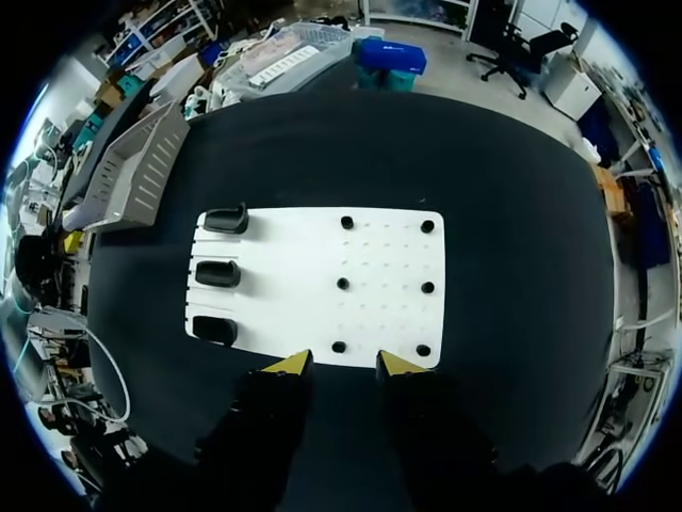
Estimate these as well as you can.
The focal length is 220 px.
how far away is pixel x=169, y=162 from the camera in this shot
In centimetres, please.
Answer:
27.8 cm
I want to know how far pixel x=343, y=259 is from the camera. In centimetres, please.
Answer:
22.0 cm
What's the distance from my viewpoint to pixel x=464, y=92 in centimetres?
Answer:
112.7 cm
i need the depth for pixel x=180, y=159
In centimetres, please.
Answer:
29.0 cm
I'd like the distance from the camera to pixel x=164, y=233. In centimetres, please.
Answer:
26.5 cm
What depth would a depth sensor at the camera report for pixel x=348, y=404 in centimetres?
Answer:
20.5 cm
what depth is pixel x=230, y=174 at
In centimetres, please.
Answer:
26.5 cm
